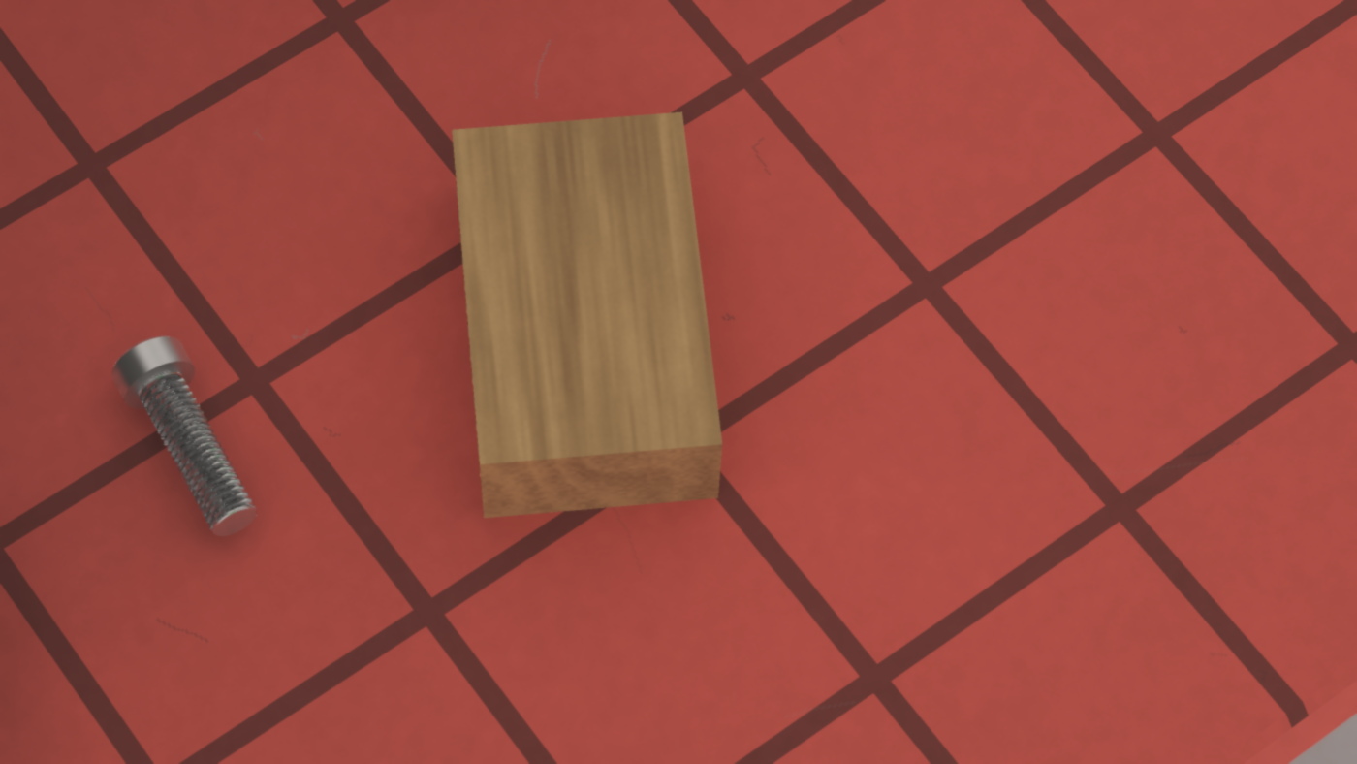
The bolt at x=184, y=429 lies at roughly 51cm from the camera.
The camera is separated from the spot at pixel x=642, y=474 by 51cm.
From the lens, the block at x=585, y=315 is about 51cm away.
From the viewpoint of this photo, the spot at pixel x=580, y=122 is 52cm away.
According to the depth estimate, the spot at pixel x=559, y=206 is 52cm from the camera.
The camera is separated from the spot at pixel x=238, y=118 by 55cm.
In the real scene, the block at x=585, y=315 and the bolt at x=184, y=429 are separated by 7cm, point to point.
